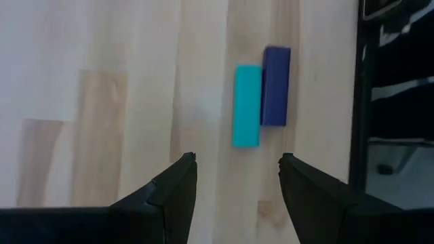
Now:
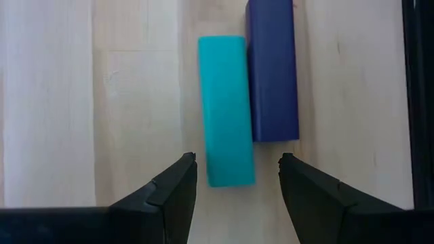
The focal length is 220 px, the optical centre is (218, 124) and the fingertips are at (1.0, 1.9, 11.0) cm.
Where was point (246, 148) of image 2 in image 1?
[256, 127]
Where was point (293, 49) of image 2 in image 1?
[288, 77]
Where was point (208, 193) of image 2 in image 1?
[231, 149]
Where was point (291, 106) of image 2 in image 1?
[283, 107]
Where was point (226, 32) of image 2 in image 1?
[251, 63]
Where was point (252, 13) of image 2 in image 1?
[267, 56]
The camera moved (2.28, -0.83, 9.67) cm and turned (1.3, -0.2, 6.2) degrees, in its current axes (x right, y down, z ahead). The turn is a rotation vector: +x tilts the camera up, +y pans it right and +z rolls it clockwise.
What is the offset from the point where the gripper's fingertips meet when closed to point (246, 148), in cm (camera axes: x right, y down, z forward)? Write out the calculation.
Same point in image 1: (256, 127)
Lens distortion: small
With the camera's turn undone = (256, 127) rotated by (-1.3, 0.2, -6.2) degrees = (257, 128)
Disparity in y = 128 - 148 = -20 px
Pixels from centre = 128 - 124 = 4 px
Depth = (focal length * move down - pixels from centre * move ahead) / disparity = (220 * (-0.83) - 4 * 9.67) / (-20) = (-182.6 - 38.68) / (-20) = -221.28 / (-20) = 11.1 cm
Right of the camera = (x - centre x) * depth / focal length = (246 - 218) * 11.1 / 220 = 1.4 cm
Down from the camera = (y - centre y) * depth / focal length = (148 - 124) * 11.1 / 220 = 1.2 cm
Offset = (right, down, depth) - fingertips = (1.4, 1.2, 11.1) - (1.0, 1.9, 11.0) = (0.4, -0.7, 0.1) cm
Between the fingers? yes
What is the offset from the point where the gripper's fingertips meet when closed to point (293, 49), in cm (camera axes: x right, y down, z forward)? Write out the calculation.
Same point in image 1: (288, 77)
Lens distortion: small
With the camera's turn undone = (288, 77) rotated by (-1.3, 0.2, -6.2) degrees = (283, 75)
Disparity in y = 75 - 49 = 26 px
Pixels from centre = 75 - 124 = -49 px
Depth = (focal length * move down - pixels from centre * move ahead) / disparity = (220 * (-0.83) - (-49) * 9.67) / 26 = (-182.6 - (-473.83)) / 26 = 291.23 / 26 = 11.2 cm
Right of the camera = (x - centre x) * depth / focal length = (293 - 218) * 11.2 / 220 = 3.8 cm
Down from the camera = (y - centre y) * depth / focal length = (49 - 124) * 11.2 / 220 = -3.8 cm
Offset = (right, down, depth) - fingertips = (3.8, -3.8, 11.2) - (1.0, 1.9, 11.0) = (2.8, -5.7, 0.2) cm
Between the fingers? no
